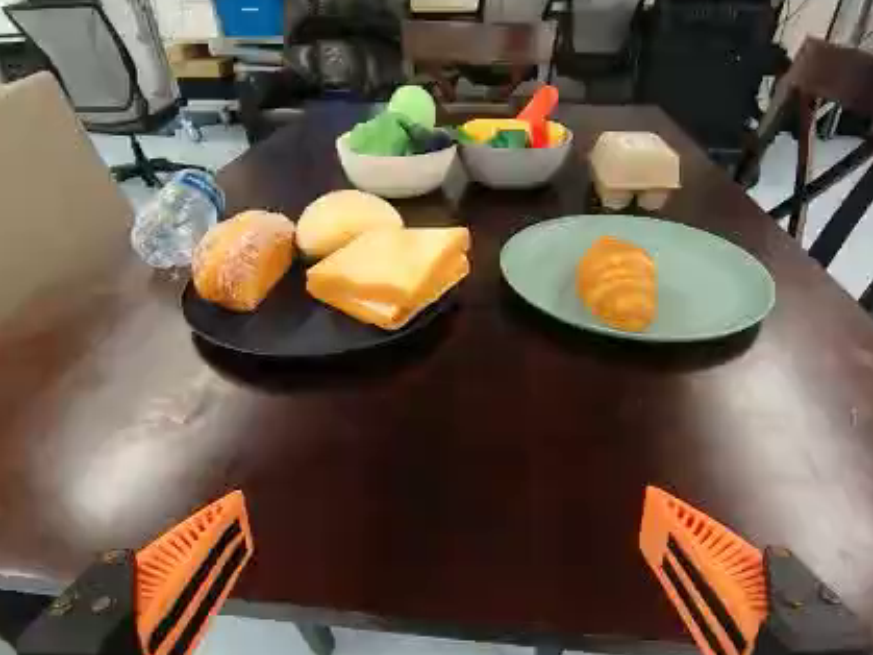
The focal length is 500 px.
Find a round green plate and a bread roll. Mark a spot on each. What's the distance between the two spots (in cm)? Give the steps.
Round green plate: at (713, 290), depth: about 46.8 cm
Bread roll: at (246, 251), depth: about 43.7 cm
Difference across the image: about 42.9 cm
Depth difference = 46.8 - 43.7 = 3.1 cm
Straight-line distance = sqrt(difference across the image^2 + depth difference^2) = sqrt(42.9^2 + 3.1^2) = 43.0 cm
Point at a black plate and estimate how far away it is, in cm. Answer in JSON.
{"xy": [292, 324], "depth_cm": 43.4}
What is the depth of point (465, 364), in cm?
39.3
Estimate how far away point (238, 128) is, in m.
3.782
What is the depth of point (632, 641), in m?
0.233
